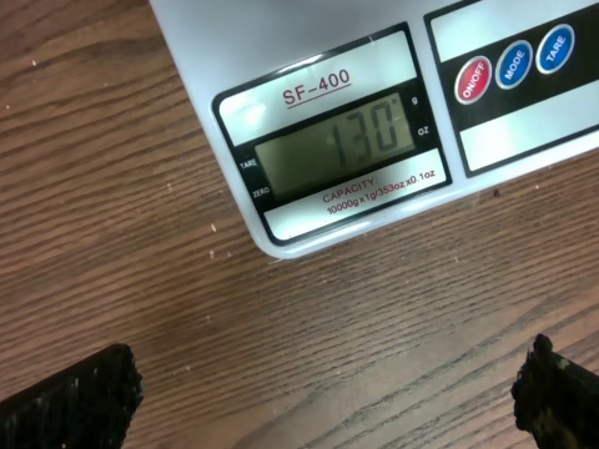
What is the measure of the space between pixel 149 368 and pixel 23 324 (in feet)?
0.18

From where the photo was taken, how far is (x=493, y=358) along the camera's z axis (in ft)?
0.55

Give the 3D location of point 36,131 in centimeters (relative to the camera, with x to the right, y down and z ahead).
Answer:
(-9.8, -3.5, 16.2)

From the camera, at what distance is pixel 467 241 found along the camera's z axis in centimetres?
15.9

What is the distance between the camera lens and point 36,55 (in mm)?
157

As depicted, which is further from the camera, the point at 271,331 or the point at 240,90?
the point at 271,331

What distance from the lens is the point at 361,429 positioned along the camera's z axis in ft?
0.58

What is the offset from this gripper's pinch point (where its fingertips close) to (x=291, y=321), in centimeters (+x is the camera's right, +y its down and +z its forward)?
(-1.1, 0.6, 7.5)

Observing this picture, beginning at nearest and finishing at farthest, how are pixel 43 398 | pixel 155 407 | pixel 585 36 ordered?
pixel 43 398, pixel 585 36, pixel 155 407

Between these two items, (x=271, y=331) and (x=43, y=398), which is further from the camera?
(x=271, y=331)

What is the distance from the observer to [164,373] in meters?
0.18

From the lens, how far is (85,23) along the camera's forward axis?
154 mm

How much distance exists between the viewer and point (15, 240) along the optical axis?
17.0 centimetres

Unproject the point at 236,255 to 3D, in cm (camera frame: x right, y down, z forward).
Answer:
(-2.5, 1.2, 16.5)

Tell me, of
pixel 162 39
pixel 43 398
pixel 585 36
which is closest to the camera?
pixel 43 398

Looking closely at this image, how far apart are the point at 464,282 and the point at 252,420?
10.9 cm

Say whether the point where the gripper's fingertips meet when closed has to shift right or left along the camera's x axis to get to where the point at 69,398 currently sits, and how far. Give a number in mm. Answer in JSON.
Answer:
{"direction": "left", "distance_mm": 49}

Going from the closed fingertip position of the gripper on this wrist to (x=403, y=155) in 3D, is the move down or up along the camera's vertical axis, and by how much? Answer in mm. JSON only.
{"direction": "up", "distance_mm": 58}

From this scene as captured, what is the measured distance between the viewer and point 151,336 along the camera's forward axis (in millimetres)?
174

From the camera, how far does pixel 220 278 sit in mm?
168

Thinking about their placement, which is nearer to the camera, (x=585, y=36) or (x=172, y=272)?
(x=585, y=36)

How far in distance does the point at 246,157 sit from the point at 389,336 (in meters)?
0.09

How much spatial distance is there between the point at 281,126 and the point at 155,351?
10.8 centimetres

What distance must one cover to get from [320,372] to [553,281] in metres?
0.11

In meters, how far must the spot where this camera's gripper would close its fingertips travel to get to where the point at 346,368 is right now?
0.08

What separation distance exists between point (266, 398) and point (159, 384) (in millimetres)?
46

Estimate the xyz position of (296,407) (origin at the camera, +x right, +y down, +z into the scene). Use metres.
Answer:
(-0.001, 0.079, 0.176)
